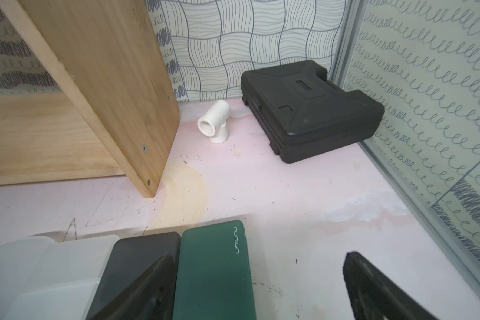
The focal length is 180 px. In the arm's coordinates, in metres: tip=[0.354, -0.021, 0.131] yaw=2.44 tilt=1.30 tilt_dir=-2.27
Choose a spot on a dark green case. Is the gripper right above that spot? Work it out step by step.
Dark green case: pixel (213, 292)
Spot straight below the gripper: (259, 314)
Offset right in the image ≈ -0.041 m
Offset up in the image ≈ 0.010 m
Image right, in the arm's axes = (cos(yaw), sin(yaw)) = (cos(2.44), sin(2.44)) = (-0.764, 0.645)
Image up, in the arm's axes = (-sin(yaw), cos(yaw)) = (-0.645, -0.764)
Move = offset right × image right + offset up × image up = -0.041 × (-0.764, 0.645) + 0.010 × (-0.645, -0.764) = (0.025, -0.034) m
Target = tip + move = (0.354, -0.021) + (0.025, -0.034) = (0.379, -0.055) m
Length of the move = √(0.025² + (-0.034)²) = 0.042 m
Lined up (within 0.02 m)? 0.042 ≥ 0.02, so no
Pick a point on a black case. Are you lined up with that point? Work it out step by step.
Black case: pixel (312, 118)
Spot straight below the gripper: (259, 314)
Offset right in the image ≈ 0.083 m
Offset up in the image ≈ 0.207 m
Image right, in the arm's axes = (cos(yaw), sin(yaw)) = (cos(2.44), sin(2.44)) = (-0.764, 0.645)
Image up, in the arm's axes = (-sin(yaw), cos(yaw)) = (-0.645, -0.764)
Move = offset right × image right + offset up × image up = 0.083 × (-0.764, 0.645) + 0.207 × (-0.645, -0.764) = (-0.197, -0.105) m
Target = tip + move = (0.354, -0.021) + (-0.197, -0.105) = (0.157, -0.126) m
Length of the move = √((-0.197)² + (-0.105)²) = 0.223 m
Lined up (within 0.02 m)? 0.223 ≥ 0.02, so no
